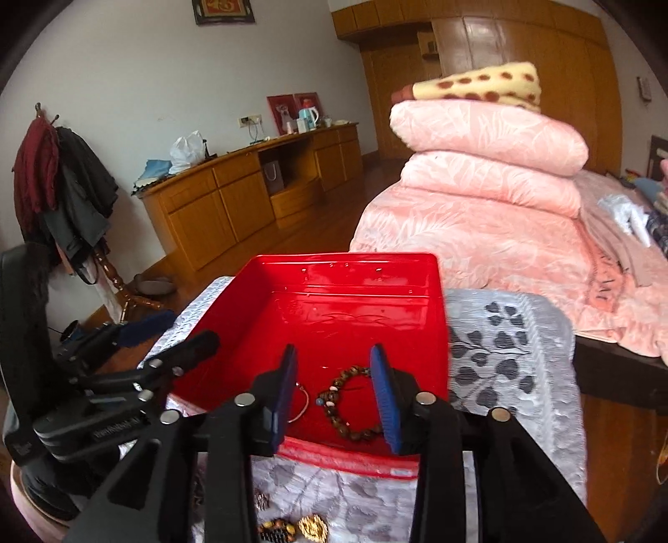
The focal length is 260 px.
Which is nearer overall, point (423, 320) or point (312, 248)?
point (423, 320)

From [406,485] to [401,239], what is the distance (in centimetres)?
60.0

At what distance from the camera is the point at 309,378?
0.826 feet

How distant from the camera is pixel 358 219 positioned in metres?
1.757

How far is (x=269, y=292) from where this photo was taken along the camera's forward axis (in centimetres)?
37.3

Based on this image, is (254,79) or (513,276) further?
(254,79)

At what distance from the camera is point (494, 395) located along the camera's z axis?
7.54 inches

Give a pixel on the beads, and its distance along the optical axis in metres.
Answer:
(348, 403), 0.220 metres

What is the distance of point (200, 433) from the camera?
0.198 feet

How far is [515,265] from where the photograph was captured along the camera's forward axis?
0.503m

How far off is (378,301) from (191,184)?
1446 mm

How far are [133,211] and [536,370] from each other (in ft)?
6.769

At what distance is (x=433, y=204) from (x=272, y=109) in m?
2.174

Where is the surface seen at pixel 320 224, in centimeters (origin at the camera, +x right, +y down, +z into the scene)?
(-10.1, -42.8, 179.1)

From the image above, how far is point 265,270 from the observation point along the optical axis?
358mm

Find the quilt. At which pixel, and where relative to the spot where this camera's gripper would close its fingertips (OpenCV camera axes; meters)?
(509, 346), offset (0.190, 0.031, 0.098)

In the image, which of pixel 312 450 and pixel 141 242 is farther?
pixel 141 242

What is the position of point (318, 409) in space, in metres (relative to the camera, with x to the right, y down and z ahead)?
(-0.015, 0.116, 0.220)

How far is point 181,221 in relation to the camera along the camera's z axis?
4.238 ft
